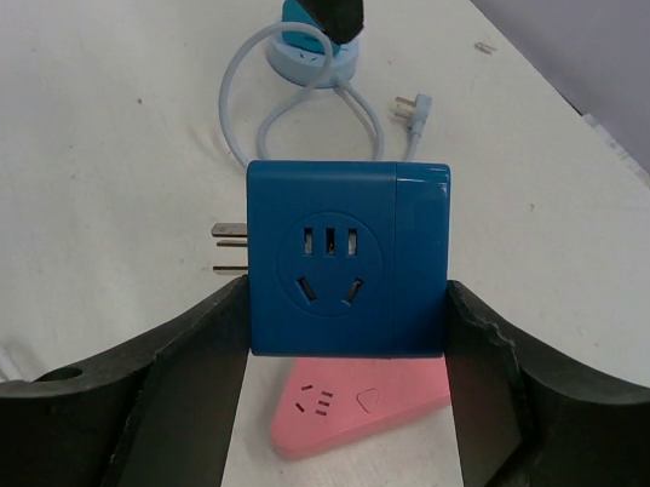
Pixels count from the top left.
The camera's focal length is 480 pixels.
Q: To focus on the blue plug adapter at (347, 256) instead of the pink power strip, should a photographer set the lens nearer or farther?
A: Nearer.
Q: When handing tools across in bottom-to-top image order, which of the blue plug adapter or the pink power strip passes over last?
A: The blue plug adapter.
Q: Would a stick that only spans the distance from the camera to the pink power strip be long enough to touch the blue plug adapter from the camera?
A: Yes.
